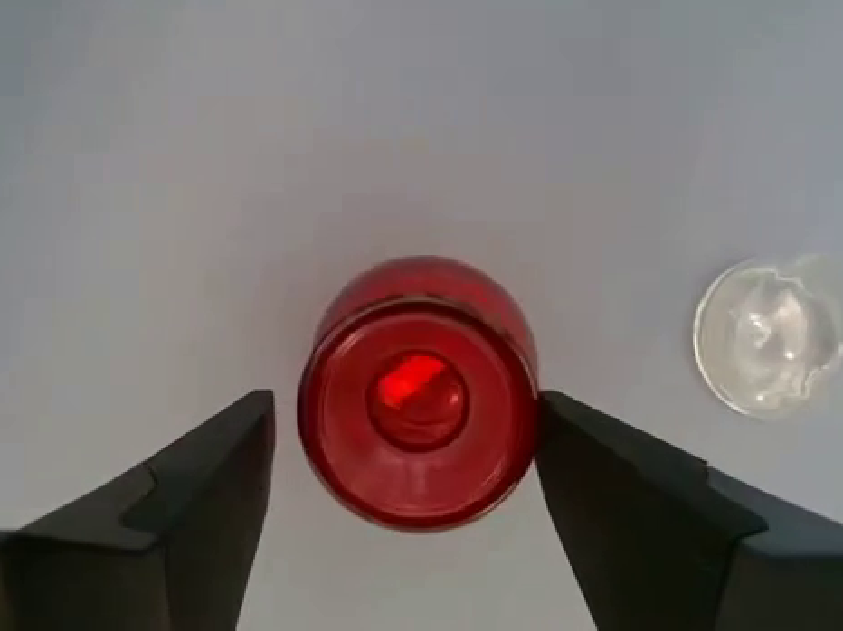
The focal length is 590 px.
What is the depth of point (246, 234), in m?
0.204
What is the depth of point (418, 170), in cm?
20.7
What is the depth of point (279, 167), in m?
0.205
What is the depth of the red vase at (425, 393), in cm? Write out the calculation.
True size ≈ 3.8 cm
Endpoints: (301, 393), (536, 393)
Apparent size = 536 - 301 = 235 px
Distance from the camera = focal length × true size / apparent size = 590 × 3.8 / 235 = 9.5 cm
